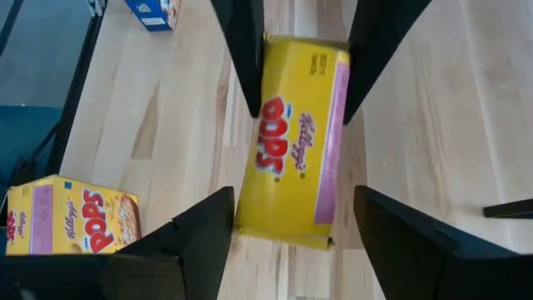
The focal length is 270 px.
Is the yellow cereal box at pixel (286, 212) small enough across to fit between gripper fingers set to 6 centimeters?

Yes.

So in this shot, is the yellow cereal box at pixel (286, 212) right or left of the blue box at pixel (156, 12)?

right

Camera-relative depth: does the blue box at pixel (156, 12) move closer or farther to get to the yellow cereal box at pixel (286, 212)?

closer

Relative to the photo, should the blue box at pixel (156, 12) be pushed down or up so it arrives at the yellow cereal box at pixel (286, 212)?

down

